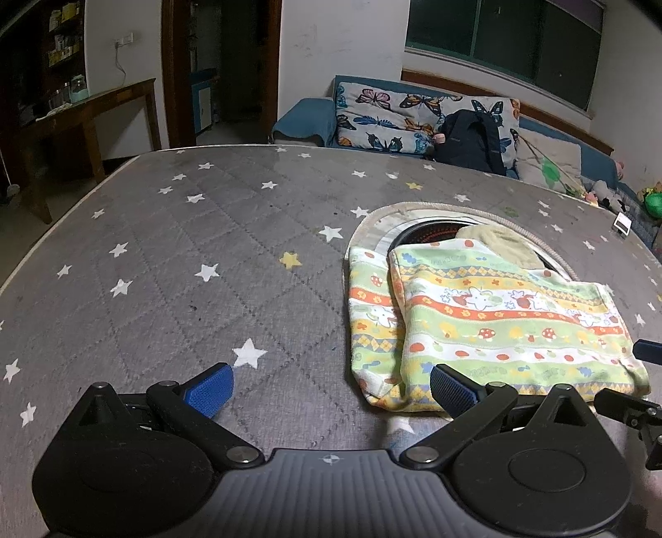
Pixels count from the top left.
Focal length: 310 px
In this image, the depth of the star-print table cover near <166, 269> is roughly 25.5 cm.
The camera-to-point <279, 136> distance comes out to 110.6 cm.
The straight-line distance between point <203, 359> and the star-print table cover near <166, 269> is 11.3 cm.
